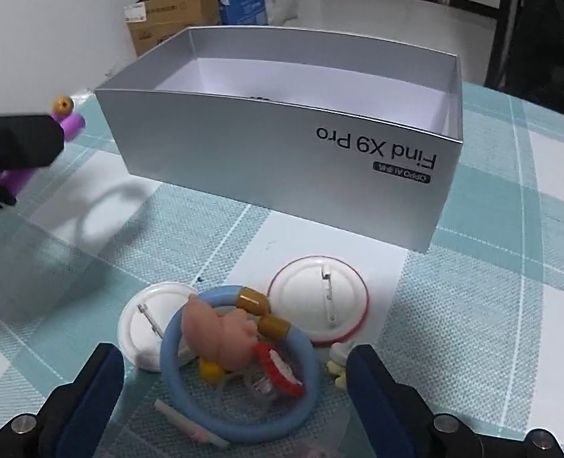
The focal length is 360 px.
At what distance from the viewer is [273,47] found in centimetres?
21.5

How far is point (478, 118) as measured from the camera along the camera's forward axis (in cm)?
23.7

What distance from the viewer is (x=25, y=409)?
11.4 centimetres

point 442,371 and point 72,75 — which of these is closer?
point 442,371

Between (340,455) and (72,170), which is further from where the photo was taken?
(72,170)

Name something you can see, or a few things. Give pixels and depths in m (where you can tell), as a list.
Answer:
- purple bracelet (16, 178)
- box (285, 148): 0.151 m
- teal checked cloth (492, 343): 0.128 m
- blue ring bracelet (228, 422)

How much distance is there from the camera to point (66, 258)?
0.17 m

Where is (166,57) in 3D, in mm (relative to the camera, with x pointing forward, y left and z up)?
(214, 73, 115)

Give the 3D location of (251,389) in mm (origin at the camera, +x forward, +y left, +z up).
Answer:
(114, 10, -54)

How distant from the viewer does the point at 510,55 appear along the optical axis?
0.47 metres

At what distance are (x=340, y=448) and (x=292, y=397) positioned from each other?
2.6 cm

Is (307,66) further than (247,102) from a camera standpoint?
Yes

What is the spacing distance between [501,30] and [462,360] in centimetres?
100.4

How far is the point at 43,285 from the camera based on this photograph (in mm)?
159

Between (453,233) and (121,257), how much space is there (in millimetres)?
167

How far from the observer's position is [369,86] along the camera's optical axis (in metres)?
0.21

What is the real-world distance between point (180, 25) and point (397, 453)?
3.762 feet

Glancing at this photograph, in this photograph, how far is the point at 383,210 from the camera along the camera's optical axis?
0.15 m
